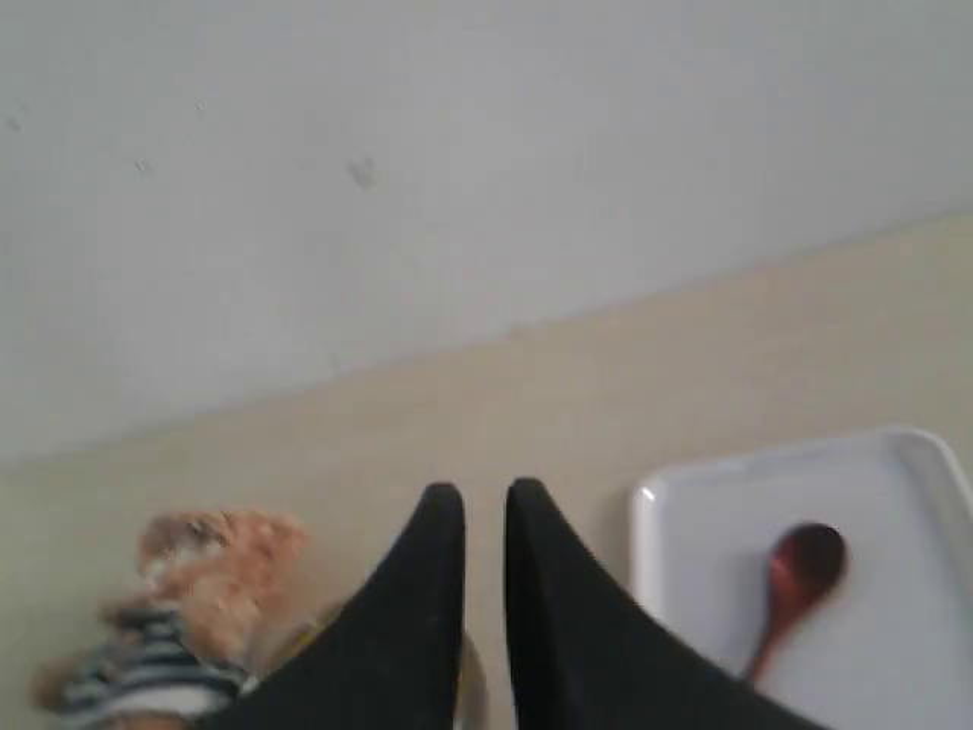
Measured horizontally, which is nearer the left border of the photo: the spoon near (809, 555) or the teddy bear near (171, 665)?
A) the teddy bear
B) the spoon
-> A
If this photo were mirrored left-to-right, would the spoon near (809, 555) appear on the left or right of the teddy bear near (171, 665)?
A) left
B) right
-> A
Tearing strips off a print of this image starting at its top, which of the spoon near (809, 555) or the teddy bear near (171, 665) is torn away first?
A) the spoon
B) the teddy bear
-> A
